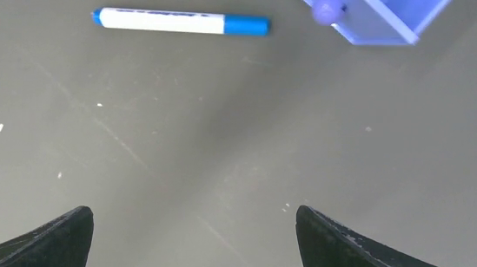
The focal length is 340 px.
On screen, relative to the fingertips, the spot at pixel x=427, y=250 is lower.
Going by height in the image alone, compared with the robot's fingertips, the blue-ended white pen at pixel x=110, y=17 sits higher.
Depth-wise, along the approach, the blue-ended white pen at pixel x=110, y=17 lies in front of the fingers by 15.4 centimeters.
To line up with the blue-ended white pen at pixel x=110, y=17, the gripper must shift left.
